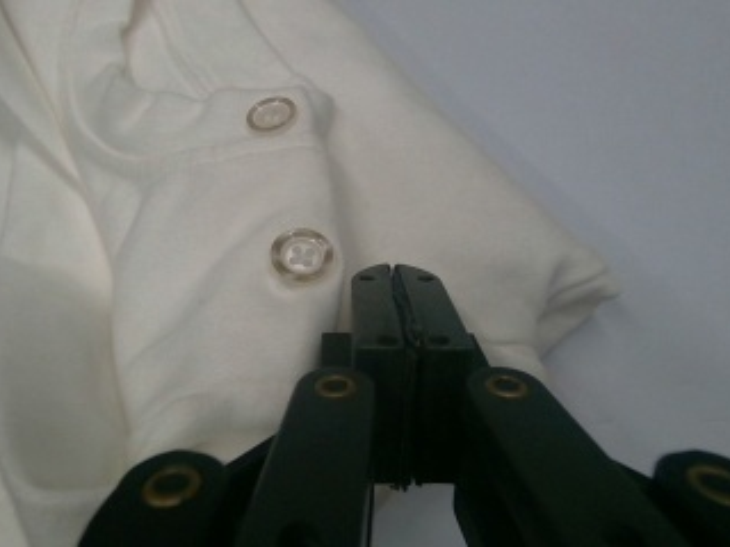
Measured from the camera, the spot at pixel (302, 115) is 135 millimetres away.
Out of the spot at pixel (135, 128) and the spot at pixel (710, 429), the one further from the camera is the spot at pixel (135, 128).
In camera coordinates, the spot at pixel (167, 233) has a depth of 107 millimetres.
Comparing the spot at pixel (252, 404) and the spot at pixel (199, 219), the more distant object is the spot at pixel (199, 219).
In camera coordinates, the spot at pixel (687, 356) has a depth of 124 millimetres.
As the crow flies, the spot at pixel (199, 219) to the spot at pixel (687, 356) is 121 millimetres.
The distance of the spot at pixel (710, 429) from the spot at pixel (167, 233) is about 132 millimetres.
